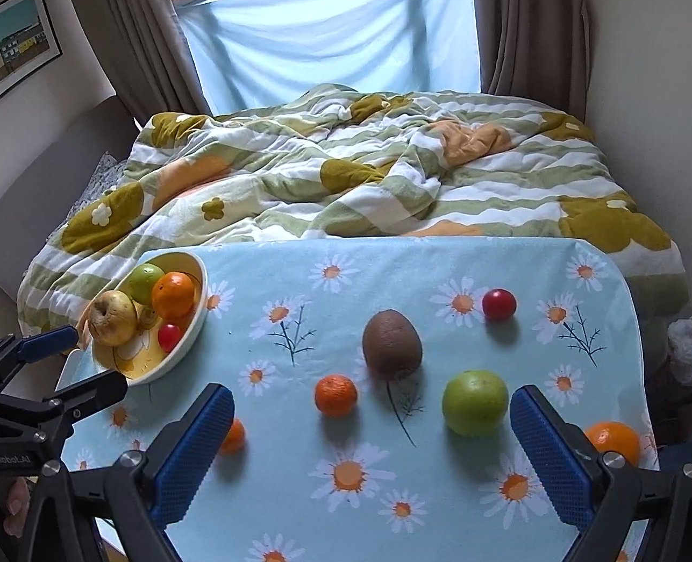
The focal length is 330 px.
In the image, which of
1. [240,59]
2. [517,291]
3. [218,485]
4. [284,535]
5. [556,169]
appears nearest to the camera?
[284,535]

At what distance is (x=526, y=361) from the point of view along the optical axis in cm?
25.8

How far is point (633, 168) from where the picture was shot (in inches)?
26.50

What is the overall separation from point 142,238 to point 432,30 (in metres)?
1.347

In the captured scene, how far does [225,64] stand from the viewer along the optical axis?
1.296 metres

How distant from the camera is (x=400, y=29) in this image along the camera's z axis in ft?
3.608

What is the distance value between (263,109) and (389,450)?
1420mm

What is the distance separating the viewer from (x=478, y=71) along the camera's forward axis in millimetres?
1180

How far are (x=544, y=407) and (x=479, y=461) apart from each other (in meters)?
0.170

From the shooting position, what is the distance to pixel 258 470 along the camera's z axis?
248 millimetres

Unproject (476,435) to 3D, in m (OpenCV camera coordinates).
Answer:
(0.095, 0.115, 0.212)

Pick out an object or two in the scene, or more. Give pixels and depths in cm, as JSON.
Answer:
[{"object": "kiwi", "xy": [391, 343], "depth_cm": 26.3}, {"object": "fruit bowl", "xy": [194, 326], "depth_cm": 32.1}, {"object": "green apple", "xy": [475, 403], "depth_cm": 20.8}, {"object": "counter", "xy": [422, 547], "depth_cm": 18.2}]

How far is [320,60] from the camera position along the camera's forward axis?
4.135 feet

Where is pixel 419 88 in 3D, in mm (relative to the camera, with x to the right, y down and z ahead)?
(317, -883, 1299)

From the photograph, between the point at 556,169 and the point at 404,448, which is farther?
the point at 556,169

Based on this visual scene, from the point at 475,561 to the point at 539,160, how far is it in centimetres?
85.6

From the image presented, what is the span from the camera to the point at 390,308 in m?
0.326

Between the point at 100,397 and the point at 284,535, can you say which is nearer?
the point at 100,397
